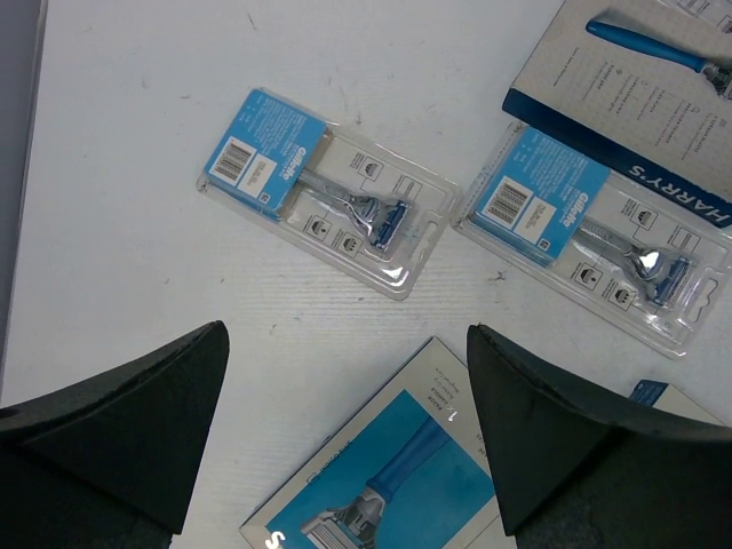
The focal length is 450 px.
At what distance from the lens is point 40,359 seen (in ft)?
1.183

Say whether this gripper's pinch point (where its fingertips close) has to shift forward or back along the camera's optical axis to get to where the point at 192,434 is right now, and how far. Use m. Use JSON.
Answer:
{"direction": "back", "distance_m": 0.031}

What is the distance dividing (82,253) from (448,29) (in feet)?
1.172

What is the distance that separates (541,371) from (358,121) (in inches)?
12.17

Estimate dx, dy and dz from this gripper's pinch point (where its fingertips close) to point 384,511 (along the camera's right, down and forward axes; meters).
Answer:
(0.019, 0.136, 0.145)

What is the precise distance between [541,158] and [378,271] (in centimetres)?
14.7

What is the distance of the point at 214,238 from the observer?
363 mm

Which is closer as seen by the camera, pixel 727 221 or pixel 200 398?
pixel 200 398

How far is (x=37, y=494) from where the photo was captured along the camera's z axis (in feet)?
0.207

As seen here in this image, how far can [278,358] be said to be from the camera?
34.7 cm

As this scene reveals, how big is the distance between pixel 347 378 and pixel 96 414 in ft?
0.890

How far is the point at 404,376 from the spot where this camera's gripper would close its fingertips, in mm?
166

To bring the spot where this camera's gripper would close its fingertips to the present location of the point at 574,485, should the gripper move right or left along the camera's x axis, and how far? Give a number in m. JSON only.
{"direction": "right", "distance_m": 0.040}

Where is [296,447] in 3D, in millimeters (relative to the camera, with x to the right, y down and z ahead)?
(-50, 127, 337)

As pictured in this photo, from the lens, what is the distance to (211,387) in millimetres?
132

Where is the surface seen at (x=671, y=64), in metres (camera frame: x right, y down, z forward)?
(0.222, -0.154, 0.320)

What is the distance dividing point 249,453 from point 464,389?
0.554 feet

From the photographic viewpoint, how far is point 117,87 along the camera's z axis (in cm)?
38.8

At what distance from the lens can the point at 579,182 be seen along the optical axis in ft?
1.063

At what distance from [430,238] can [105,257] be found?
266 millimetres

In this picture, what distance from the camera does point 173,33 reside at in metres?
0.390

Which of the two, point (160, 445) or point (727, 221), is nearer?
point (160, 445)

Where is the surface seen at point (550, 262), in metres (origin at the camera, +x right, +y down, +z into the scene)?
(0.136, -0.012, 0.325)

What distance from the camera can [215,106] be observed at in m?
0.378

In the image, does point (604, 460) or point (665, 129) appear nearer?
point (604, 460)

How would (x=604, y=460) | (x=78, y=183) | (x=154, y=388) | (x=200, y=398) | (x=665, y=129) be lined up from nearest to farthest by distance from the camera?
1. (x=604, y=460)
2. (x=154, y=388)
3. (x=200, y=398)
4. (x=665, y=129)
5. (x=78, y=183)

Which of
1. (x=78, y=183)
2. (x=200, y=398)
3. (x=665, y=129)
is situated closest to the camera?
(x=200, y=398)
